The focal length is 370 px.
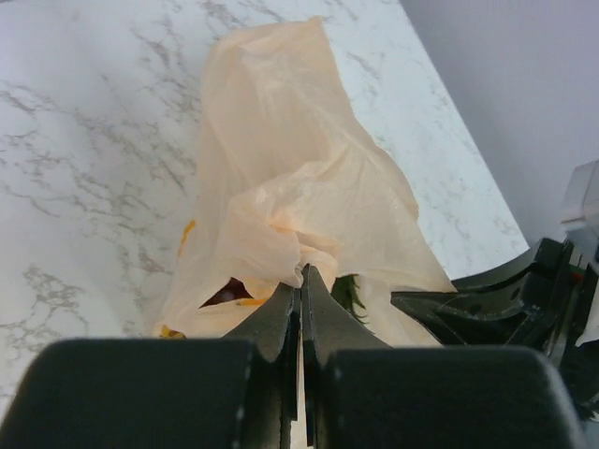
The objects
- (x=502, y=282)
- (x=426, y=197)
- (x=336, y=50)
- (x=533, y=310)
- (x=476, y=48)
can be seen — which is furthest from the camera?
(x=476, y=48)

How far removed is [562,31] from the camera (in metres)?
0.556

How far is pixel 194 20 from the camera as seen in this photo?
432mm

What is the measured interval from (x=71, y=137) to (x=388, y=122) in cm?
42.9

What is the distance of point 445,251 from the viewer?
59.4 cm

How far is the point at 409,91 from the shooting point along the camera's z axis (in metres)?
0.614

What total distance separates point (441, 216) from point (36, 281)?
1.790ft

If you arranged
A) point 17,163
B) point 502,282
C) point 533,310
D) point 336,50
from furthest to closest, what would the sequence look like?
point 336,50 > point 17,163 > point 502,282 > point 533,310

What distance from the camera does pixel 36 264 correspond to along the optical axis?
0.318 meters

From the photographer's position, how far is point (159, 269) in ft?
1.210

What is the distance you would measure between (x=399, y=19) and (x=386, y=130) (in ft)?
0.732

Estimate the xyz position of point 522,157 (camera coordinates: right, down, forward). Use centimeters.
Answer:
(41.9, -13.1, 69.9)

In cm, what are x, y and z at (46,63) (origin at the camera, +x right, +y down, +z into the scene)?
(-24.6, -15.5, 34.5)

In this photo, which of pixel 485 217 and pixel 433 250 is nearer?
pixel 433 250

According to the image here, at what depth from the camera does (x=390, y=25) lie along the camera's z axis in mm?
616

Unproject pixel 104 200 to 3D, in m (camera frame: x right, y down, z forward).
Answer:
(-0.194, -0.024, 0.353)

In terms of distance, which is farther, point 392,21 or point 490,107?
point 490,107

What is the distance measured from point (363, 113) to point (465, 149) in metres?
0.240

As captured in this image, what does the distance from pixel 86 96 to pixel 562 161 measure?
0.743 metres

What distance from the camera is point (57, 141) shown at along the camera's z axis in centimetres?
34.0

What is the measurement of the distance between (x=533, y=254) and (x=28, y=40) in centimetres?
45.4

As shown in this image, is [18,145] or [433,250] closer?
[18,145]

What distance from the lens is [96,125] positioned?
0.359m
